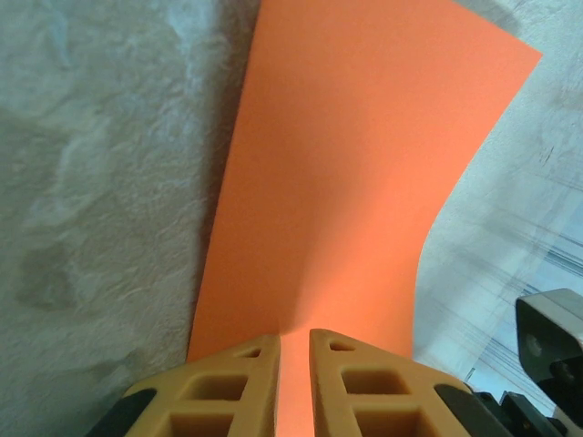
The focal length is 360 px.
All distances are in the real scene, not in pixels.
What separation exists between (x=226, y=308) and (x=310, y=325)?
0.108 feet

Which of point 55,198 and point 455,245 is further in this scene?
point 455,245

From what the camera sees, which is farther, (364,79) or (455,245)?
(455,245)

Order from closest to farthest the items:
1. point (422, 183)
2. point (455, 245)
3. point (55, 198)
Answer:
point (55, 198)
point (422, 183)
point (455, 245)

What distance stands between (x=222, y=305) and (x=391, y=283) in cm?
7.1

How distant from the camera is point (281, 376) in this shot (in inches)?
3.86

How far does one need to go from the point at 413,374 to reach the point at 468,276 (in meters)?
0.175

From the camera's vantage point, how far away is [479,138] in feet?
0.382

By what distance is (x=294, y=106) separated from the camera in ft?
0.201

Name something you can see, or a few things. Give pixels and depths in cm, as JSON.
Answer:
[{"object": "paper", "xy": [364, 164], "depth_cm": 8.2}]

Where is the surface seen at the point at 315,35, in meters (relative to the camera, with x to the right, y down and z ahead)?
(0.005, -0.029, 0.057)

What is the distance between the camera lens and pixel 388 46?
0.227ft

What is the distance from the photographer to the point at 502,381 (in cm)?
61.2

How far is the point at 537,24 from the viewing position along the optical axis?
0.361 ft

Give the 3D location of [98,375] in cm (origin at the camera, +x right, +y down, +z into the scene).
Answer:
(-3.2, 2.7, 5.9)

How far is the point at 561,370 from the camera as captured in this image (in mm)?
151

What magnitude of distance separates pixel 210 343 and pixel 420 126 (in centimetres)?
7.2

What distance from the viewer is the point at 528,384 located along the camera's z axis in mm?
583
